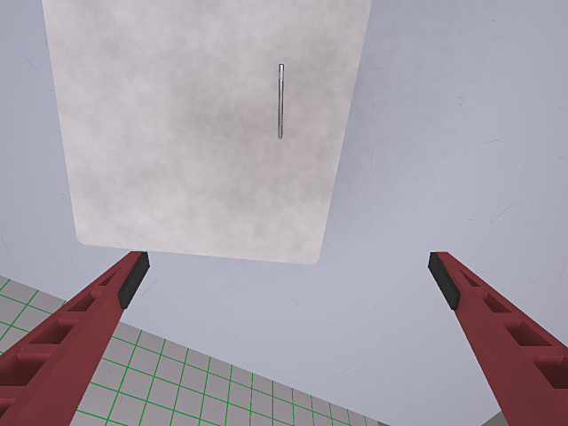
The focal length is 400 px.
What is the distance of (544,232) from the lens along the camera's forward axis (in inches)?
18.56

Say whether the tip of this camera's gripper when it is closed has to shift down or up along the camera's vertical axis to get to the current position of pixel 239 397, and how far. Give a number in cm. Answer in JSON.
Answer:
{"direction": "down", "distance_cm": 31.6}

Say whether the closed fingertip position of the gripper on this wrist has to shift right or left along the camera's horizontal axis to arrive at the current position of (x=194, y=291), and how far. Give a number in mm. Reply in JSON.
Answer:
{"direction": "left", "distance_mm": 112}

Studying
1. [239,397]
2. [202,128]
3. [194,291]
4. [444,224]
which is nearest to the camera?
[202,128]

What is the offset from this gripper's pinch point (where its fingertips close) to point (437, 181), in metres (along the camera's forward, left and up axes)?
(0.286, -0.164, 0.051)

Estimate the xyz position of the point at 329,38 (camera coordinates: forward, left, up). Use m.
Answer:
(0.363, -0.041, 0.156)

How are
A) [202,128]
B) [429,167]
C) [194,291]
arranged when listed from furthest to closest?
[194,291]
[429,167]
[202,128]

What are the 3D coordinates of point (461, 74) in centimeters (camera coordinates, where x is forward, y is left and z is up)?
(38.2, -16.7, 13.0)

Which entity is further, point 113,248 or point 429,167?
point 113,248

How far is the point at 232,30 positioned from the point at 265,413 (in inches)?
25.52

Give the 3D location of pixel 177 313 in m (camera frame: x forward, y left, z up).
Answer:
(0.520, 0.137, -0.129)

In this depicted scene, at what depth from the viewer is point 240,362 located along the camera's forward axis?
22.34 inches

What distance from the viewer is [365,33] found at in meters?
0.361

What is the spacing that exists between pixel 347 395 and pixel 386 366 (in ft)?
0.261

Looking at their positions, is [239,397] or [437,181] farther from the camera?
[239,397]

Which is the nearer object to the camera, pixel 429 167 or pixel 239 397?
pixel 429 167

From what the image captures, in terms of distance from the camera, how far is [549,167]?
43.1 centimetres

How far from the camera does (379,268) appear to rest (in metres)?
0.492

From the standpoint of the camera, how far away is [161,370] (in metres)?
0.689

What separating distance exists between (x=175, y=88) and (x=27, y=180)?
0.192 m

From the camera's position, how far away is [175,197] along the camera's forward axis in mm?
437

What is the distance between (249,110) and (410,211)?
20.9 cm

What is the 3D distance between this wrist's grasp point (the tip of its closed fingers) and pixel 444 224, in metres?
0.362

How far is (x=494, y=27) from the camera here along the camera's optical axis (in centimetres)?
36.2

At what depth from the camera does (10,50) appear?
36.2cm

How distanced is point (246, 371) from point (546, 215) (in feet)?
1.910

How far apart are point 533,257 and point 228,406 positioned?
535 mm
